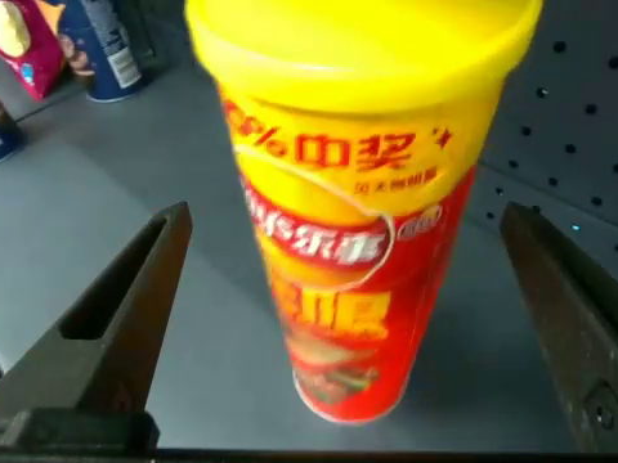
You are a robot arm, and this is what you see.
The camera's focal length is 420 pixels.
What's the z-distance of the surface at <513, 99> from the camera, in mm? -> ~251 mm
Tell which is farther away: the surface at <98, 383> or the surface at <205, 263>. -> the surface at <205, 263>
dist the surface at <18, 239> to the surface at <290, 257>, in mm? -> ~307 mm
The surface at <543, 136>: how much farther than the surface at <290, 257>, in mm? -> ~141 mm
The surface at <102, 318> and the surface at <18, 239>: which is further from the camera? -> the surface at <18, 239>
